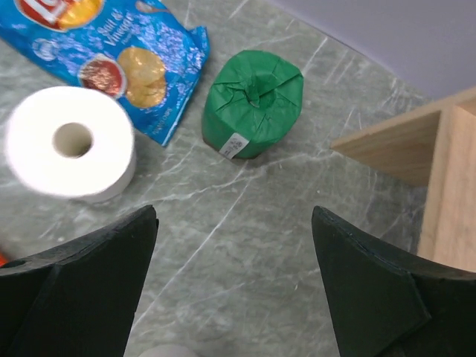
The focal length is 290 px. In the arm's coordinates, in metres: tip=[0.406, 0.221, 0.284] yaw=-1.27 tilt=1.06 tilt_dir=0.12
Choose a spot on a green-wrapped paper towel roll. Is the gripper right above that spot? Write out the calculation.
Green-wrapped paper towel roll: pixel (253, 104)
Going straight down, the gripper lands at: (184, 219)
Gap right in the picture ≈ 0.064 m
Gap up in the picture ≈ 0.129 m
Picture right, in the arm's axes = (cos(yaw), sin(yaw)) = (cos(-1.27), sin(-1.27)) = (0.296, -0.955)
Picture up, in the arm's axes = (-sin(yaw), cos(yaw)) = (0.955, 0.296)
Move = gap right * picture right + gap up * picture up = 0.064 * (0.296, -0.955) + 0.129 * (0.955, 0.296) = (0.142, -0.023) m
New position = tip + move = (0.406, 0.221) + (0.142, -0.023) = (0.548, 0.198) m
Length of the move = sqrt(0.142^2 + (-0.023)^2) = 0.144 m
Lined up (within 0.02 m)? 0.144 >= 0.02, so no
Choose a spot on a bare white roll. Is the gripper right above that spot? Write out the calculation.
Bare white roll: pixel (70, 134)
Going straight down, the gripper lands at: (184, 219)
Gap right in the picture ≈ -0.123 m
Gap up in the picture ≈ 0.082 m
Picture right, in the arm's axes = (cos(yaw), sin(yaw)) = (cos(-1.27), sin(-1.27)) = (0.296, -0.955)
Picture up, in the arm's axes = (-sin(yaw), cos(yaw)) = (0.955, 0.296)
Move = gap right * picture right + gap up * picture up = -0.123 * (0.296, -0.955) + 0.082 * (0.955, 0.296) = (0.042, 0.142) m
New position = tip + move = (0.406, 0.221) + (0.042, 0.142) = (0.448, 0.363) m
Length of the move = sqrt(0.042^2 + 0.142^2) = 0.148 m
Lined up (within 0.02 m)? 0.148 >= 0.02, so no
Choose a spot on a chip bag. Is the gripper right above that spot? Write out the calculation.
Chip bag: pixel (124, 48)
Going straight down, the gripper lands at: (184, 219)
Gap right in the picture ≈ -0.086 m
Gap up in the picture ≈ 0.217 m
Picture right, in the arm's axes = (cos(yaw), sin(yaw)) = (cos(-1.27), sin(-1.27)) = (0.296, -0.955)
Picture up, in the arm's axes = (-sin(yaw), cos(yaw)) = (0.955, 0.296)
Move = gap right * picture right + gap up * picture up = -0.086 * (0.296, -0.955) + 0.217 * (0.955, 0.296) = (0.182, 0.146) m
New position = tip + move = (0.406, 0.221) + (0.182, 0.146) = (0.588, 0.367) m
Length of the move = sqrt(0.182^2 + 0.146^2) = 0.233 m
Lined up (within 0.02 m)? 0.233 >= 0.02, so no
